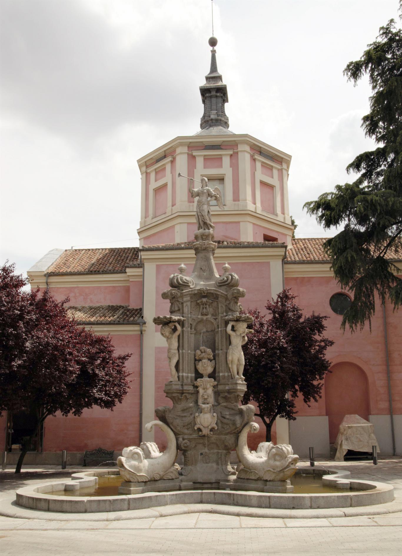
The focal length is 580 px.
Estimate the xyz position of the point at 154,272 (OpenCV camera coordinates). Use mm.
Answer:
(-2021, -250, 25141)

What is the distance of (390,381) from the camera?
80.1 ft

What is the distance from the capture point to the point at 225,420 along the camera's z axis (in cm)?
1171

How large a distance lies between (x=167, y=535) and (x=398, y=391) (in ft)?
61.2

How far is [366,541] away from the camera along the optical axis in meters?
7.38

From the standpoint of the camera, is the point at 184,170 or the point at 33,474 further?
the point at 184,170

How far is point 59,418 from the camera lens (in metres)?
23.6

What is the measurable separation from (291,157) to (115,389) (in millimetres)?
17199

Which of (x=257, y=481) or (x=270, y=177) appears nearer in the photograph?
(x=257, y=481)

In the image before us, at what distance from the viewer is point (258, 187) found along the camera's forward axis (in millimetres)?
28328

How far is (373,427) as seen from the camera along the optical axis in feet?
73.2

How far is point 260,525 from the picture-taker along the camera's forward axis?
8.42 metres

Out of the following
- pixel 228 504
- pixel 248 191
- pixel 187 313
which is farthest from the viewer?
pixel 248 191

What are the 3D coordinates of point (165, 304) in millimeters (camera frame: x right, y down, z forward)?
(-1525, 1136, 24594)

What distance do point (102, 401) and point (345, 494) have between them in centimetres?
1011

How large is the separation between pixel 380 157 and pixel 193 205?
9.25m

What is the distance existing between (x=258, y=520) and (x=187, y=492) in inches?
71.2

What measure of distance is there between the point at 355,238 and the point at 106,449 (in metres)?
12.8

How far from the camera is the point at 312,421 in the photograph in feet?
78.0

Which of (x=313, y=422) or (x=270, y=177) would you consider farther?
(x=270, y=177)

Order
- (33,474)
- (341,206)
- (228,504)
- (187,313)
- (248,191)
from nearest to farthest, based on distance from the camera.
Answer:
1. (228,504)
2. (187,313)
3. (33,474)
4. (341,206)
5. (248,191)

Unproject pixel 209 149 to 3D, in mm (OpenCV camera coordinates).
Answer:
(442, -6334, 28359)

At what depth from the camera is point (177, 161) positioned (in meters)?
28.3
